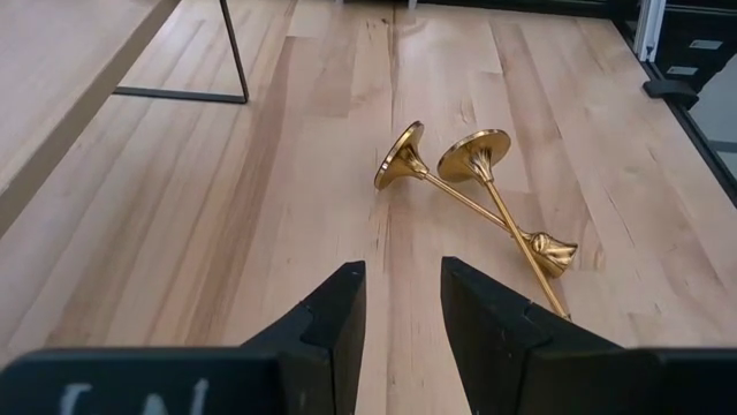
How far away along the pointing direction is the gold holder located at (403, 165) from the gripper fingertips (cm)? approx. 20.2 cm
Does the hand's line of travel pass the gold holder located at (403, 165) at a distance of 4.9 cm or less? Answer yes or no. yes
